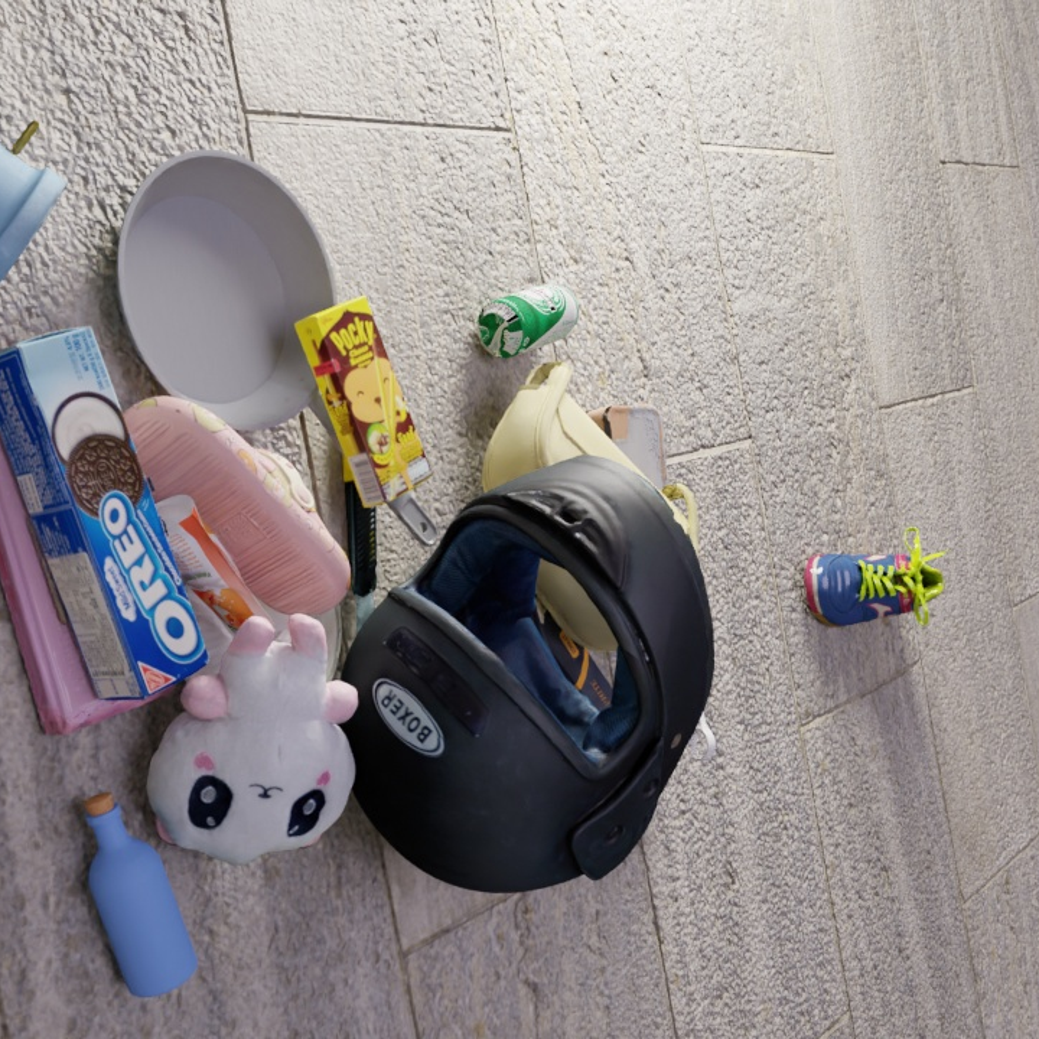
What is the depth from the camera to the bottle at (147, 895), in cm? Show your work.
Edges: (95, 795), (169, 992)
Real span across the line of sight: about 13.6 cm
Span in the image = sqrt((169 - 95)^2 + (992 - 795)^2) = 210 px
Focal length: about 1320 px
Distance = focal length * real span / span in the image = 1320 * 13.6 / 210 = 85.5 cm
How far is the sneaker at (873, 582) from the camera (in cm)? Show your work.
Edges: (802, 576), (943, 576)
Real span across the line of sight: about 16.7 cm
Span in the image = 943 - 802 = 141 px
Distance = focal length * real span / span in the image = 1320 * 16.7 / 141 = 156.3 cm
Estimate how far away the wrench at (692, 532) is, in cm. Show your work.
Edges: (677, 484), (717, 753)
Real span across the line of sight: about 25.9 cm
Span in the image = sqrt((717 - 677)^2 + (753 - 484)^2) = 272 px
Distance = focal length * real span / span in the image = 1320 * 25.9 / 272 = 125.7 cm
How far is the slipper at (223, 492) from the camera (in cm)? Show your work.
Edges: (136, 402), (341, 601)
Real span across the line of sight: about 19.7 cm
Span in the image = sqrt((341 - 136)^2 + (601 - 402)^2) = 286 px
Distance = focal length * real span / span in the image = 1320 * 19.7 / 286 = 90.9 cm
